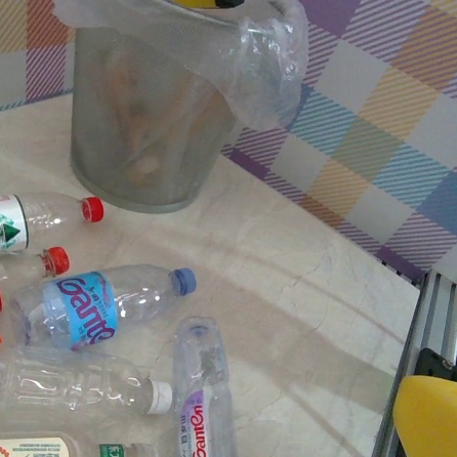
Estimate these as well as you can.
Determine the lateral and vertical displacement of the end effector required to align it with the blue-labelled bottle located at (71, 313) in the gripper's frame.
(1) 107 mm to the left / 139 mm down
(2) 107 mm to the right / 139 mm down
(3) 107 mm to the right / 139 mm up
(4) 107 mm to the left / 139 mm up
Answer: 1
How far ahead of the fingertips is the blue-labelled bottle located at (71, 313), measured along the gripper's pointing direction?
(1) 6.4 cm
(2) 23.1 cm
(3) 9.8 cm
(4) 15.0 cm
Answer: 2
